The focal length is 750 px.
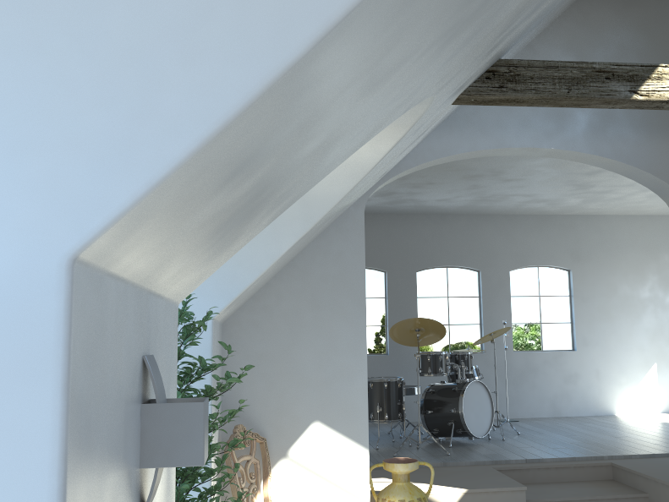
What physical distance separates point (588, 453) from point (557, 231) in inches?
170

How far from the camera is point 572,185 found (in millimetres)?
8866

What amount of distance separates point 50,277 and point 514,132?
5117mm

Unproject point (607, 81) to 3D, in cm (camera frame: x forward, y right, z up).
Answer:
(445, 165, 102)

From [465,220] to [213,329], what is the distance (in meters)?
7.28

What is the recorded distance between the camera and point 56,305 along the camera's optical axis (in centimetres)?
96

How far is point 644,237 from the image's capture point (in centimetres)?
1116

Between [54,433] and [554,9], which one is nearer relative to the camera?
[54,433]

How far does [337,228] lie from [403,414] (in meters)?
3.50

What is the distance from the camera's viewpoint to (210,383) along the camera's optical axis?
4.10 metres

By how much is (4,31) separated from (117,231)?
0.95 feet

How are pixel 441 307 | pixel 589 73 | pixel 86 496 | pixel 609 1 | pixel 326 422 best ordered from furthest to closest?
pixel 441 307, pixel 609 1, pixel 326 422, pixel 589 73, pixel 86 496

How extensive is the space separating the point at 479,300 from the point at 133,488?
32.0 ft

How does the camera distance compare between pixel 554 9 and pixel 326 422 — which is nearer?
pixel 554 9

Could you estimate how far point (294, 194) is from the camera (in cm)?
222

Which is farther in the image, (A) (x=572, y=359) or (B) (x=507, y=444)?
(A) (x=572, y=359)

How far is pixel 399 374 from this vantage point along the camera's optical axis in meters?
10.6

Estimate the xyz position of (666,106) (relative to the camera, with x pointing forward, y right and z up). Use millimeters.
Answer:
(4588, 2068, 904)

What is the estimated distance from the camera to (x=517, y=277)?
1100cm

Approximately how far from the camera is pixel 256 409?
5.25 metres

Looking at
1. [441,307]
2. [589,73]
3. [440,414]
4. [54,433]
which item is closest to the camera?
[54,433]

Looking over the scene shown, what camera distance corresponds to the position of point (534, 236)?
36.1ft

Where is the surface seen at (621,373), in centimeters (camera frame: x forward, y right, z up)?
(1088, 419, -180)
